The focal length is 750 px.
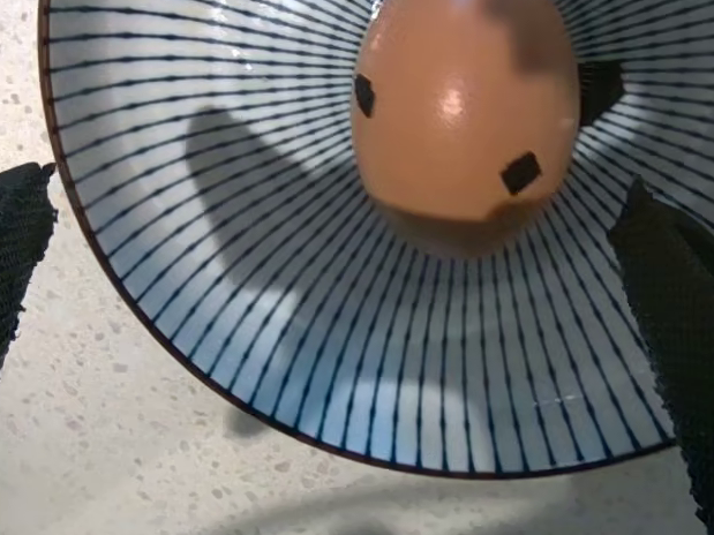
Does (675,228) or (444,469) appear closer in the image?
(675,228)

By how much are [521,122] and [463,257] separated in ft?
0.100

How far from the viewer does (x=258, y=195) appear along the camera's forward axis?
0.183 meters

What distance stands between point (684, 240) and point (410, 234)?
52mm

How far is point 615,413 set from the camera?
0.186 m

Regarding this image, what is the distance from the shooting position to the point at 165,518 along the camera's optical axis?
0.240 metres

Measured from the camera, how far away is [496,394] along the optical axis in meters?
0.194

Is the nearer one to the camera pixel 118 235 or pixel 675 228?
pixel 675 228

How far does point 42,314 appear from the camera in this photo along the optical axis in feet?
0.684

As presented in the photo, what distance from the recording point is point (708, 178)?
0.180 m

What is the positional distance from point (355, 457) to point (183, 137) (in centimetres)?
8.8

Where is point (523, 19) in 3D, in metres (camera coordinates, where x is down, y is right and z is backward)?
(-0.045, 0.029, -0.136)

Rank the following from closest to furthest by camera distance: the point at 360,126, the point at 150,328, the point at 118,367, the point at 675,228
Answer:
1. the point at 675,228
2. the point at 360,126
3. the point at 150,328
4. the point at 118,367

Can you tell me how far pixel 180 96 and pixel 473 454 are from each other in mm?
111

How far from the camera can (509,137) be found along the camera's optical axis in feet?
0.448

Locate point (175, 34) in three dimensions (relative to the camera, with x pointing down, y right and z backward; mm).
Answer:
(-54, -42, -165)

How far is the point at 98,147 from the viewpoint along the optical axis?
0.530 feet

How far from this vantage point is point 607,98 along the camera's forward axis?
17.3 centimetres

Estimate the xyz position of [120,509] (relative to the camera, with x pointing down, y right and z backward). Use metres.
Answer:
(0.079, -0.078, -0.239)

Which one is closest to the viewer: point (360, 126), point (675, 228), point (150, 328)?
point (675, 228)

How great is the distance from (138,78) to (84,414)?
0.367 feet

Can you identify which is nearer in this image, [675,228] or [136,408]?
[675,228]

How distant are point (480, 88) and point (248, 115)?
0.062 metres
